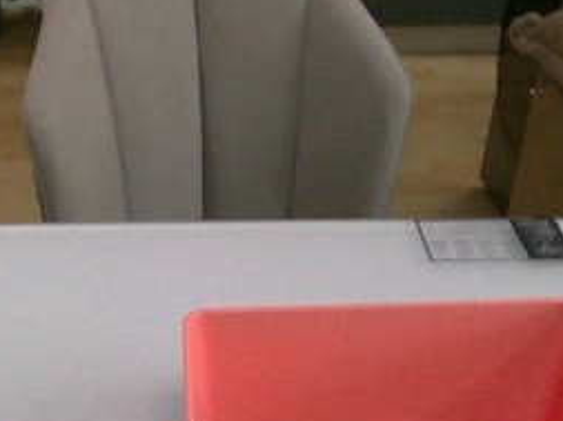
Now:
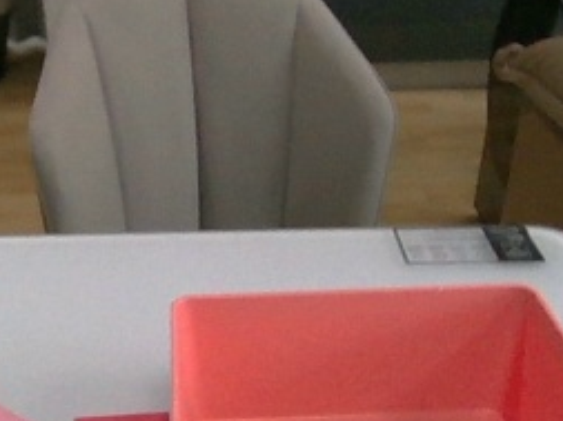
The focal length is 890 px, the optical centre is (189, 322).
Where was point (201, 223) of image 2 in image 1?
[205, 207]
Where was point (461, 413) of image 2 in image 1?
out of view
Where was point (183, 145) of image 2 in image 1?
[188, 123]
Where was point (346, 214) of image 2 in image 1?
[358, 198]
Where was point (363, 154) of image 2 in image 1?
[380, 135]
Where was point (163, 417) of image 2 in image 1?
out of view
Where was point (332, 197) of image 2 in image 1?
[346, 180]
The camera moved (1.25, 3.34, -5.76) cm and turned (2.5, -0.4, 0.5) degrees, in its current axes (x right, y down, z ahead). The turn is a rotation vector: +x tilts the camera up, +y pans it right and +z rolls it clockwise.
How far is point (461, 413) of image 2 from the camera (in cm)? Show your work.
Same point in image 1: out of view, so can't triangulate
Estimated depth ≈ 65.1 cm
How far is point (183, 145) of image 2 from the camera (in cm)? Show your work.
Same point in image 1: (188, 123)
Lens distortion: small
With the camera's turn undone = (188, 123) rotated by (-2.5, 0.4, -0.5) degrees = (193, 163)
Shift in y = 163 - 145 = 18 px
Pixels from centre = 163 - 322 = -159 px
Depth = (focal length × move down - pixels from centre × move ahead) / shift = (890 × 3.34 - (-159) × (-5.76)) / 18 = (2972.6 - 915.84) / 18 = 2056.76 / 18 = 114.3 cm
